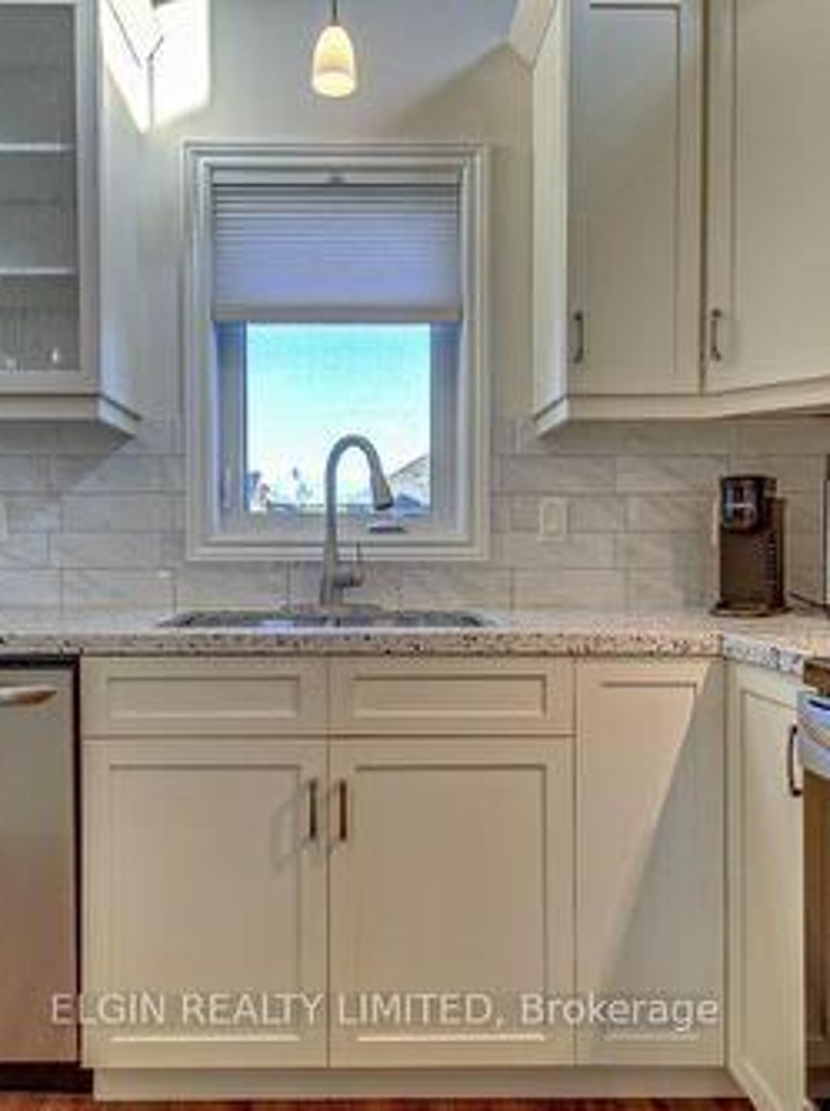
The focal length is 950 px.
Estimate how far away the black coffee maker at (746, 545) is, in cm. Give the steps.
Opposite edges: (751, 474), (750, 616)
True span ≈ 32.0 cm
Span in pixels = sqrt((751 - 750)^2 + (616 - 474)^2) = 142 px
Depth = focal length * true span / span in pixels = 950 * 32.0 / 142 = 214.1 cm
